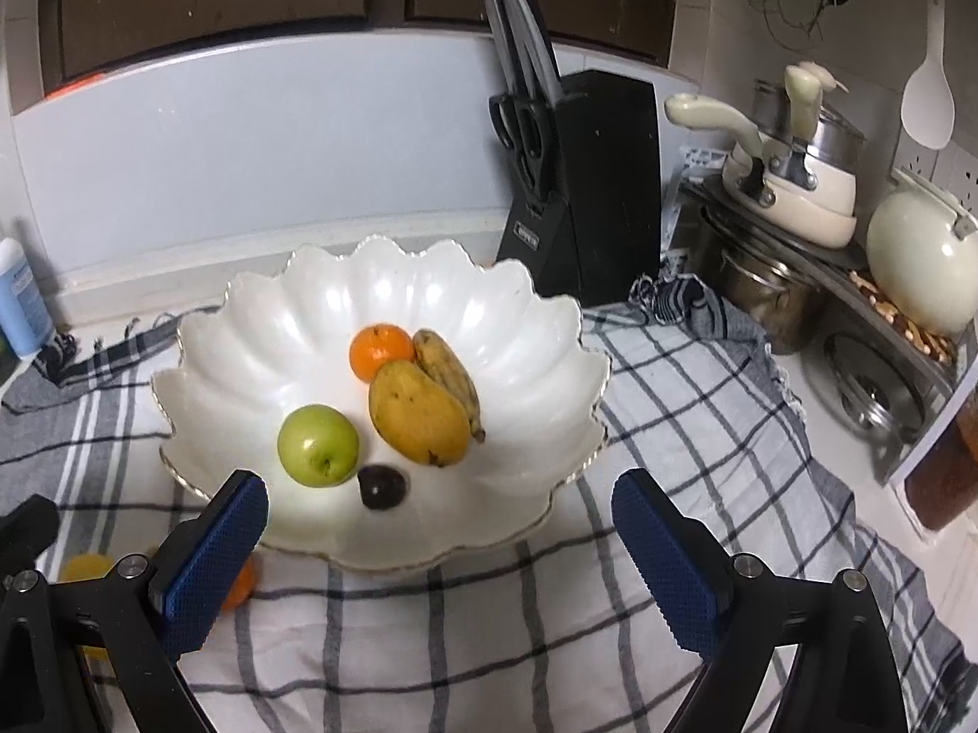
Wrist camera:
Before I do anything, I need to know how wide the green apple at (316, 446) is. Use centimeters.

The real width of the green apple at (316, 446) is roughly 5.0 centimeters.

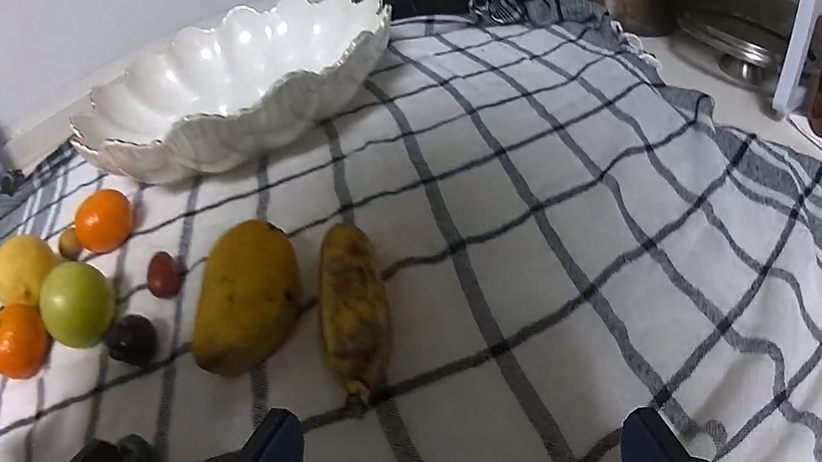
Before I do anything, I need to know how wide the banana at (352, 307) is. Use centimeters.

The real width of the banana at (352, 307) is roughly 3.0 centimeters.

